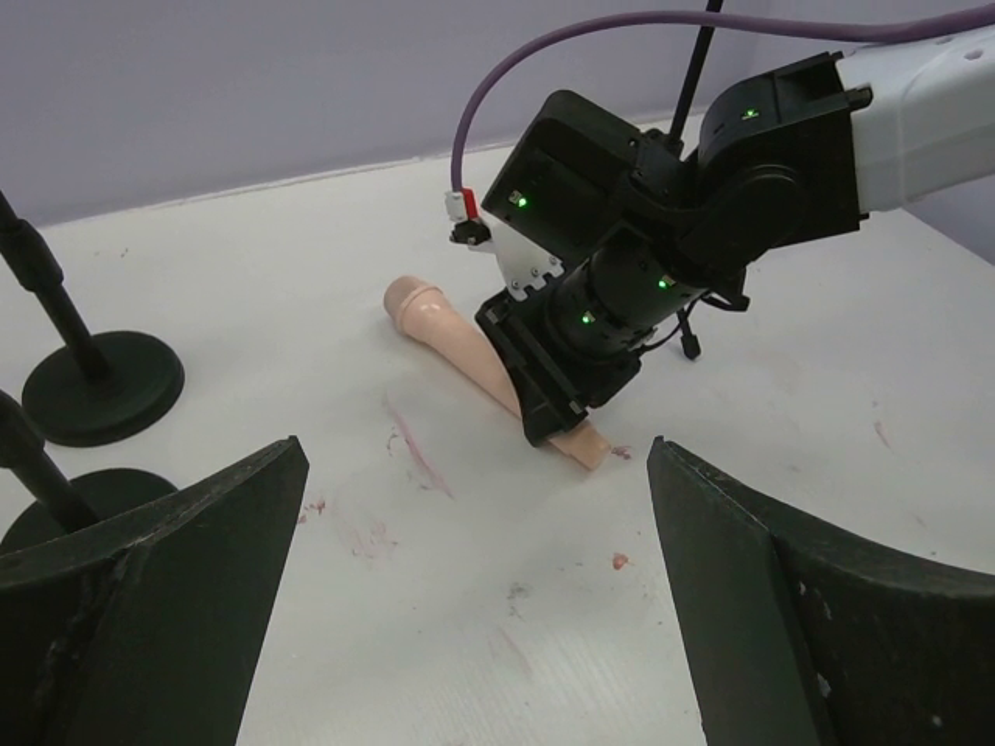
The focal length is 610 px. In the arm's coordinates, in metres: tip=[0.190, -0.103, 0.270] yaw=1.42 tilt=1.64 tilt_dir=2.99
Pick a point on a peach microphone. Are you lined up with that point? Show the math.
Peach microphone: at (415, 303)
Spot straight below the gripper: (456, 739)
Error right in the picture ≈ -0.051 m
Error up in the picture ≈ 0.323 m
Picture right, in the arm's axes = (cos(yaw), sin(yaw)) = (cos(1.42), sin(1.42)) = (0.150, 0.989)
Picture up, in the arm's axes = (-sin(yaw), cos(yaw)) = (-0.989, 0.150)
Move = error right × picture right + error up × picture up = -0.051 × (0.150, 0.989) + 0.323 × (-0.989, 0.150) = (-0.327, -0.002) m
New position = tip + move = (0.190, -0.103) + (-0.327, -0.002) = (-0.137, -0.105) m
Distance to move = √((-0.327)² + (-0.002)²) = 0.327 m
Lined up (within 0.02 m)? 0.327 ≥ 0.02, so no
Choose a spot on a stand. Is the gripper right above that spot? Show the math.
Stand: at (104, 387)
Spot straight below the gripper: (456, 739)
Error right in the picture ≈ -0.278 m
Error up in the picture ≈ 0.225 m
Picture right, in the arm's axes = (cos(yaw), sin(yaw)) = (cos(1.42), sin(1.42)) = (0.150, 0.989)
Picture up, in the arm's axes = (-sin(yaw), cos(yaw)) = (-0.989, 0.150)
Move = error right × picture right + error up × picture up = -0.278 × (0.150, 0.989) + 0.225 × (-0.989, 0.150) = (-0.264, -0.241) m
New position = tip + move = (0.190, -0.103) + (-0.264, -0.241) = (-0.074, -0.344) m
Distance to move = √((-0.264)² + (-0.241)²) = 0.357 m
Lined up (within 0.02 m)? 0.357 ≥ 0.02, so no
